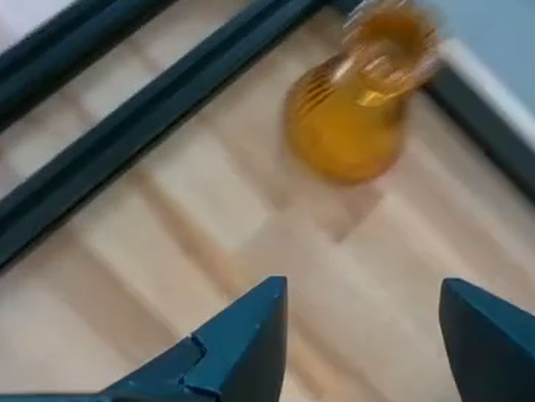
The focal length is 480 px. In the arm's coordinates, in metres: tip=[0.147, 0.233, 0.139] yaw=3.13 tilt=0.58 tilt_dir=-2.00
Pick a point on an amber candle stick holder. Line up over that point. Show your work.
Amber candle stick holder: pixel (346, 98)
Spot straight below the gripper: (273, 299)
Error right in the picture ≈ 0.020 m
Error up in the picture ≈ 0.084 m
Picture right, in the arm's axes = (cos(yaw), sin(yaw)) = (cos(3.13), sin(3.13)) = (-1.000, 0.012)
Picture up, in the arm's axes = (-sin(yaw), cos(yaw)) = (-0.012, -1.000)
Move = error right × picture right + error up × picture up = 0.020 × (-1.000, 0.012) + 0.084 × (-0.012, -1.000) = (-0.021, -0.084) m
Target = tip + move = (0.147, 0.233) + (-0.021, -0.084) = (0.126, 0.149) m
Length of the move = √((-0.021)² + (-0.084)²) = 0.087 m
Lined up already (within 0.02 m)? 0.087 ≥ 0.02, so no
